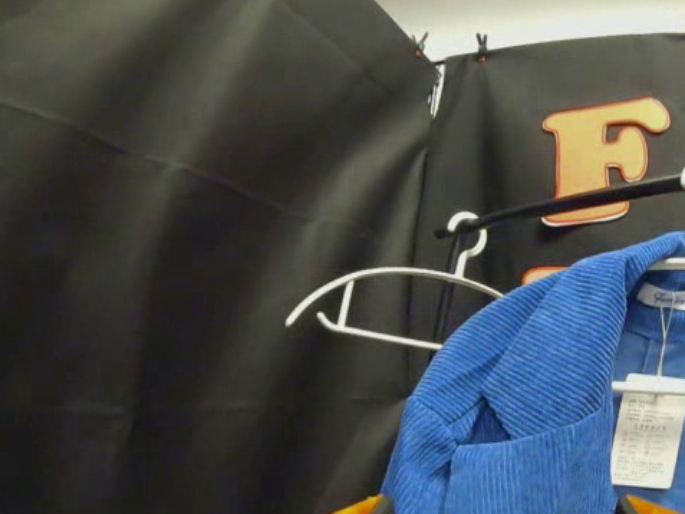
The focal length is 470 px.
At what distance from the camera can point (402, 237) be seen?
105.9 cm

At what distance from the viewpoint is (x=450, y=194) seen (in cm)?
103.2

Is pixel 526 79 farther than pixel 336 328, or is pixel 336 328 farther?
pixel 526 79

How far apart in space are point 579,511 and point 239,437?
0.609m

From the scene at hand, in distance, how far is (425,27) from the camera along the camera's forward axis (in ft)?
6.166

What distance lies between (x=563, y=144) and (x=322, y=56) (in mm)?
549

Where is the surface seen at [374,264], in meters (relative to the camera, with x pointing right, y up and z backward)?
(0.068, -0.019, -0.987)

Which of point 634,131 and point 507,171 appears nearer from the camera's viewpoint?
point 634,131

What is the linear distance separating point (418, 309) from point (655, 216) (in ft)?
1.834

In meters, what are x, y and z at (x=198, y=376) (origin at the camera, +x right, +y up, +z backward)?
(-0.234, -0.197, -0.670)

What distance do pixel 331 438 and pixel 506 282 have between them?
501mm

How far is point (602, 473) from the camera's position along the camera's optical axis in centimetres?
22.3

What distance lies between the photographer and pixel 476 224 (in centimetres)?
54.4

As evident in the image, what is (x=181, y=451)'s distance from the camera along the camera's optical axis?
624 millimetres

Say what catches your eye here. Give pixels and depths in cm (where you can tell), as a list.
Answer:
- empty white hanger (384, 302)
- blue corduroy jacket (529, 480): 22.4 cm

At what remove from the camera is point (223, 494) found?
0.657 metres

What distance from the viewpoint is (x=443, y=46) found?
1.208 metres
